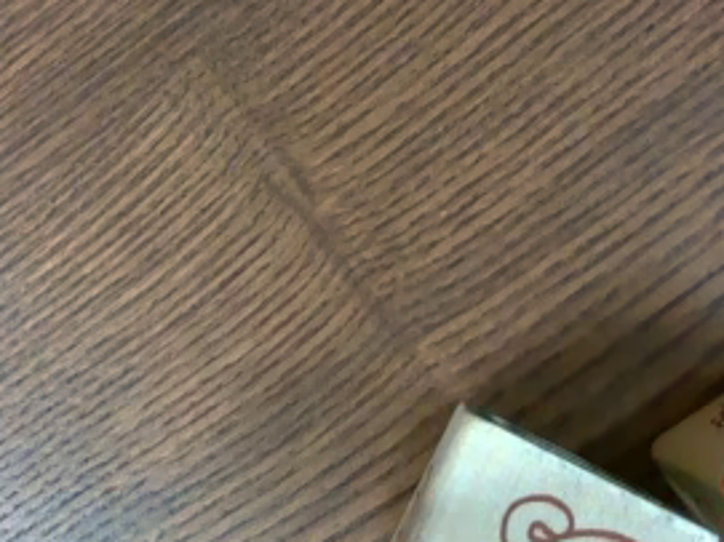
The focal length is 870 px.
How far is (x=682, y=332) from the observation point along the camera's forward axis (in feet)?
0.408

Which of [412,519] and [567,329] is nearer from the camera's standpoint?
[412,519]

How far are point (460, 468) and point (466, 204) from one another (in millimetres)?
46

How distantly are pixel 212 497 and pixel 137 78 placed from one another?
0.066 m

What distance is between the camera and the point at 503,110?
0.423ft

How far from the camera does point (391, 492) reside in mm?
126

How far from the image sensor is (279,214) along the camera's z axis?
0.428 feet

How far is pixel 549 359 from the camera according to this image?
12.5 cm

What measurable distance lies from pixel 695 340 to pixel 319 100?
0.211 feet

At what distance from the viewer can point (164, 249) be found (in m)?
0.132

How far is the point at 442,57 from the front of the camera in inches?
5.14

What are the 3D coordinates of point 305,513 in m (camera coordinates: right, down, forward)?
(-0.008, 0.036, 0.126)

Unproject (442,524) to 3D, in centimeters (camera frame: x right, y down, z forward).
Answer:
(0.9, 2.8, 9.5)

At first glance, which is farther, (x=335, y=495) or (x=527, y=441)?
(x=335, y=495)

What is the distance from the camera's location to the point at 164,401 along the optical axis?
0.130 metres

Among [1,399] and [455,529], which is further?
[1,399]

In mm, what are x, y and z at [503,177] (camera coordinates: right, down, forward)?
(20, -14, 128)

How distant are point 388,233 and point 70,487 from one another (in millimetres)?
62

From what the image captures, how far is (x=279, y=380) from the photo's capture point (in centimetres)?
12.8

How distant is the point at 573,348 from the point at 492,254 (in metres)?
0.017

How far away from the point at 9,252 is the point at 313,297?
49 millimetres
